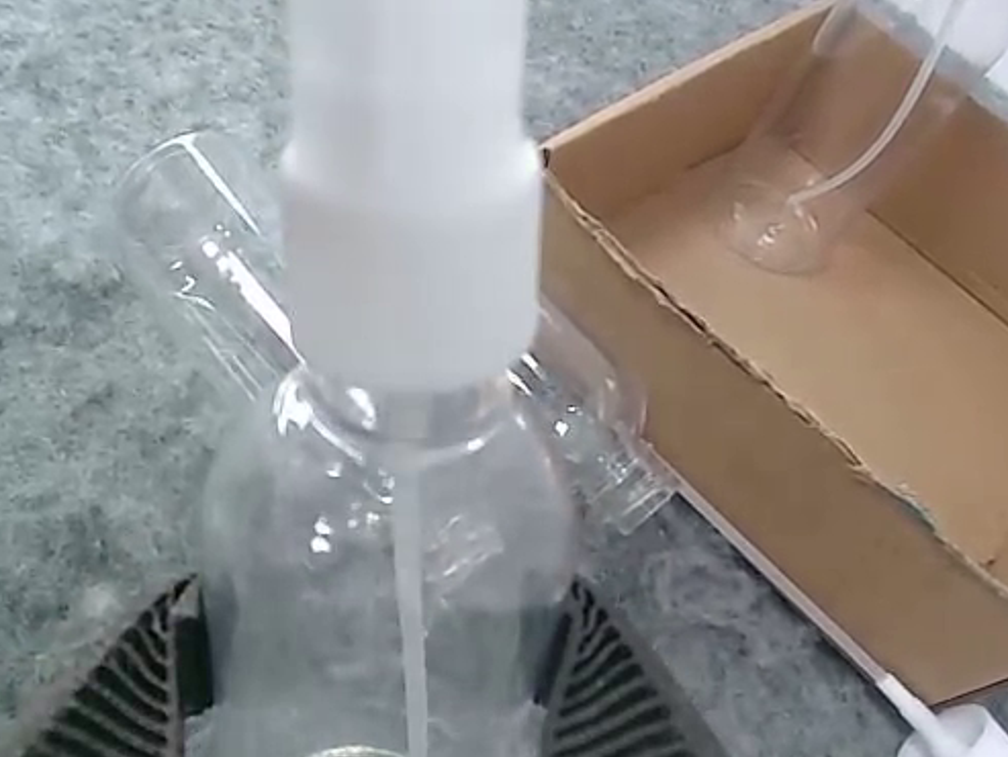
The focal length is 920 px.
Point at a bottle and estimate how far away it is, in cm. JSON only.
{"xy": [851, 113], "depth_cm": 28.0}
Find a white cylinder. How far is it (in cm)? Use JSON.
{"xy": [409, 168], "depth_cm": 7.3}
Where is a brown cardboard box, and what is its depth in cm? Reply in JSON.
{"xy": [855, 410], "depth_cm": 27.2}
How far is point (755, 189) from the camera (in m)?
0.309
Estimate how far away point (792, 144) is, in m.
0.311
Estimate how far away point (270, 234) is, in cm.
25.6
